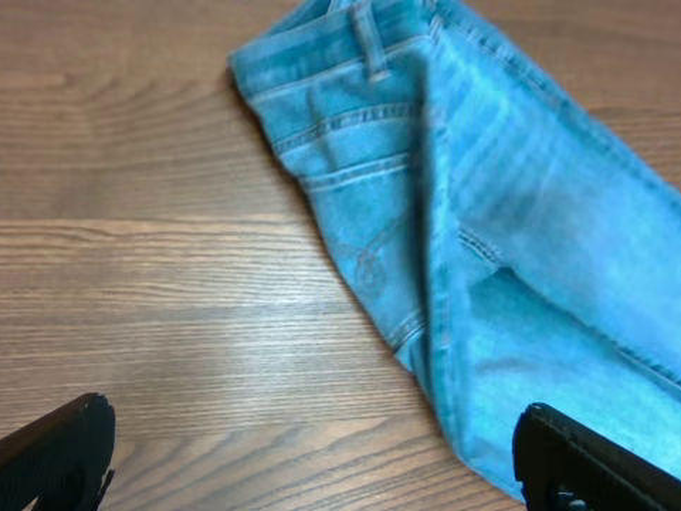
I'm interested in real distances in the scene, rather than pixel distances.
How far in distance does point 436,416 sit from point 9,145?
0.387 meters

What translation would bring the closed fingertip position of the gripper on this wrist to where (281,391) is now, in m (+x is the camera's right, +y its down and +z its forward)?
(-0.038, 0.067, 0.246)

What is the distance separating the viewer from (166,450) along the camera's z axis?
31.1cm

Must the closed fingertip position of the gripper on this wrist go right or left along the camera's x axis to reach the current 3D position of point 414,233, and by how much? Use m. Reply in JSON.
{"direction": "right", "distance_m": 0.064}

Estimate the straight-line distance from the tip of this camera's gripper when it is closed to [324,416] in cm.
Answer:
26.4

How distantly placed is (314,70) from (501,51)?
20.7 cm

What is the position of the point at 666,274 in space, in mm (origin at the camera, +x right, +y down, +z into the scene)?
(312, 18, 455)

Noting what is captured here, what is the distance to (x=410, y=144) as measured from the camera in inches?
14.33

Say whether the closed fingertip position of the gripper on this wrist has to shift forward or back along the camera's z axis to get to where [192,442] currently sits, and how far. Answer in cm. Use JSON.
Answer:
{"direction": "forward", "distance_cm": 22.2}

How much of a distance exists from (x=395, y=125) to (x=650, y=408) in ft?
1.093

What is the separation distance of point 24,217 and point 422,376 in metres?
0.318

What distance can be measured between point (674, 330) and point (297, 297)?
0.358 m

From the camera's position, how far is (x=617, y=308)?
423 mm

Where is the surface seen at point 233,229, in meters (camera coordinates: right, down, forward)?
(-0.085, -0.021, 0.360)

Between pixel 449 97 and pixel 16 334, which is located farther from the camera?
pixel 449 97

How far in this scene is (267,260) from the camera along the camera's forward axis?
36.2 cm

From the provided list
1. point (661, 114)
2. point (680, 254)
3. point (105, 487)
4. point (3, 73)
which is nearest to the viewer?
point (105, 487)

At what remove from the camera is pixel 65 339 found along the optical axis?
31.1 centimetres

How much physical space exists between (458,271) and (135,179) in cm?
26.2

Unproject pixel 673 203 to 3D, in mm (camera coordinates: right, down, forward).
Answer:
(327, -51, 467)

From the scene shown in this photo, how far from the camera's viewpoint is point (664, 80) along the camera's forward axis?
524 millimetres

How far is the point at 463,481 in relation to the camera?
0.359 meters

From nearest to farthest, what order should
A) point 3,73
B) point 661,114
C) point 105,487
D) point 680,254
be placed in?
1. point 105,487
2. point 3,73
3. point 680,254
4. point 661,114

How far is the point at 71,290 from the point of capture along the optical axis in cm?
32.0

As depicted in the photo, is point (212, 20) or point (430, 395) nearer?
point (430, 395)

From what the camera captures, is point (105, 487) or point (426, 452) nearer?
point (105, 487)

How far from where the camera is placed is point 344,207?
0.366 m
